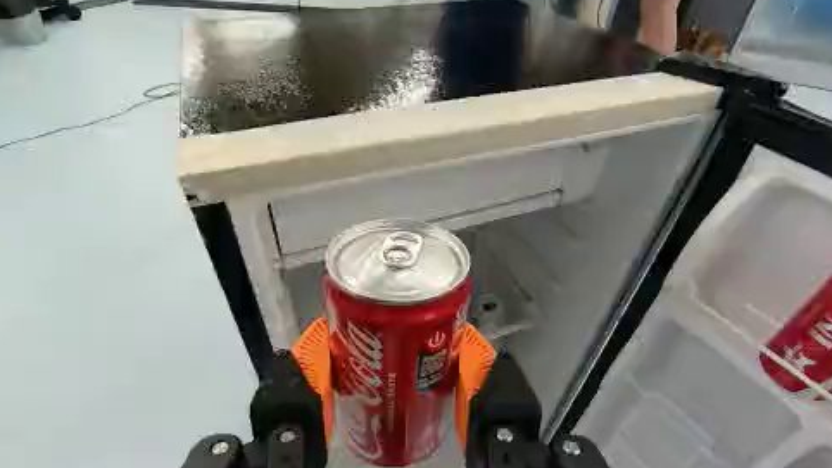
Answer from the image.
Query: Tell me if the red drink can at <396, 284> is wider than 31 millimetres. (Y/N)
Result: Y.
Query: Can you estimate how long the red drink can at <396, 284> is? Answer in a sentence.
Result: The span of the red drink can at <396, 284> along its longest direction is 115 millimetres.
